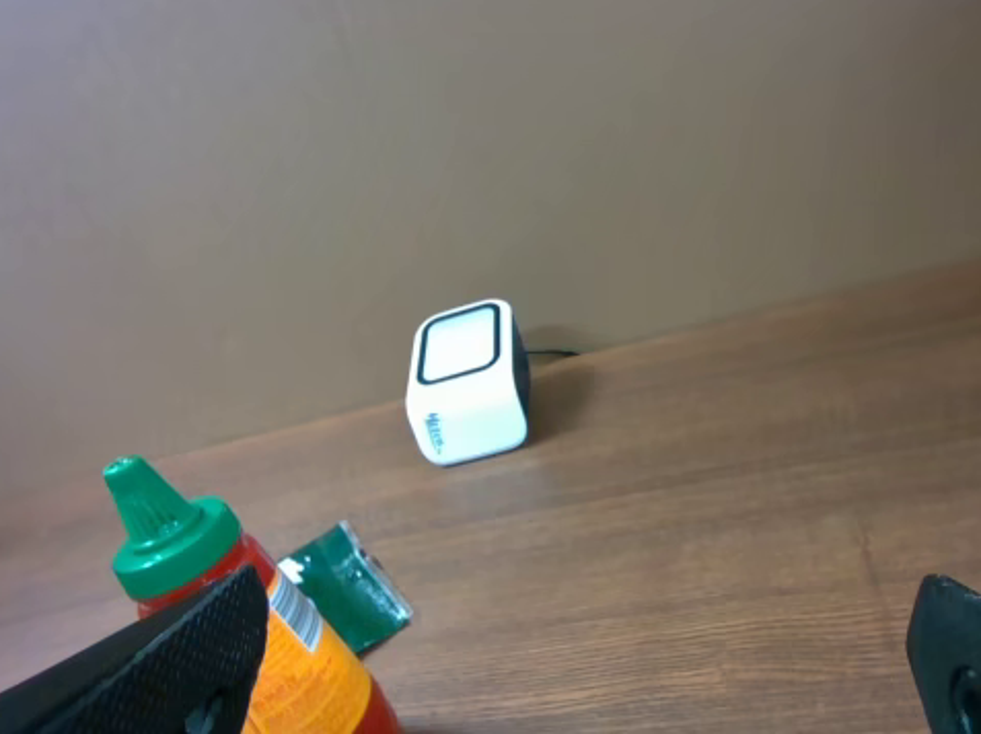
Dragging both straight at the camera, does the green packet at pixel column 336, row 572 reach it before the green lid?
no

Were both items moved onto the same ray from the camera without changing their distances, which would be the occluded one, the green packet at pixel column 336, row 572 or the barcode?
the green packet

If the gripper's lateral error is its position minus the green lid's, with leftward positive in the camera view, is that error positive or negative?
negative

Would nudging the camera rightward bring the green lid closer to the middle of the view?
no

